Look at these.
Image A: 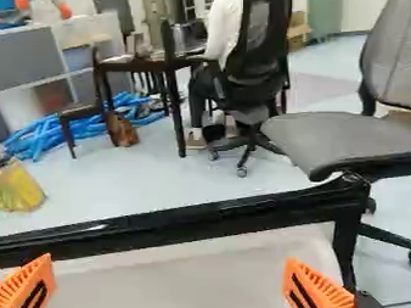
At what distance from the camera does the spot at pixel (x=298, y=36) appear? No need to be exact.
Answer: The camera is 6.6 m from the spot at pixel (x=298, y=36).
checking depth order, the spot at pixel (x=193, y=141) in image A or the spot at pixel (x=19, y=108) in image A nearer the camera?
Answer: The spot at pixel (x=193, y=141) in image A is in front.
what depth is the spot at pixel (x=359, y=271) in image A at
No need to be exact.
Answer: I'd estimate 1.2 m.
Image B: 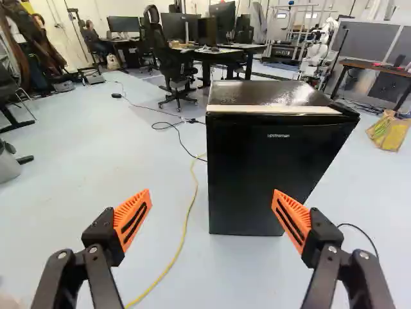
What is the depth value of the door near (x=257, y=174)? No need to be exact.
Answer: I'd say 0.6 m.
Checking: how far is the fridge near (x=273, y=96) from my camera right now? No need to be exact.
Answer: Around 0.6 m.
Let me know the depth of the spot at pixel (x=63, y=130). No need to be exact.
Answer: Depth: 2.0 m.
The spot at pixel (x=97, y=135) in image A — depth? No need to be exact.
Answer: It's roughly 3.3 m from the lens.
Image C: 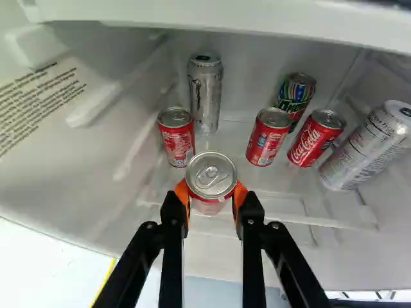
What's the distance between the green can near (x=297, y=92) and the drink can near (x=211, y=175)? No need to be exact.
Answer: 0.3 m or so.
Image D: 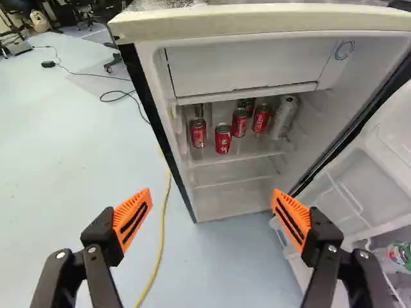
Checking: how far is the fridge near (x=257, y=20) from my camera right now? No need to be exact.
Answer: Depth: 0.2 m.
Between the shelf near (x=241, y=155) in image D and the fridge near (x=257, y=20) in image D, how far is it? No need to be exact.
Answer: Just about 0.4 m.
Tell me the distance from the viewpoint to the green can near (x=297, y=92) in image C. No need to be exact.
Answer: Around 0.3 m.
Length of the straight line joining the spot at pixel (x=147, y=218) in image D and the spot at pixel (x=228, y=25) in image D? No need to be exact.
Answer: Approximately 0.9 m.
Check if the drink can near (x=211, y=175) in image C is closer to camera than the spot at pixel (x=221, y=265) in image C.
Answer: Yes.
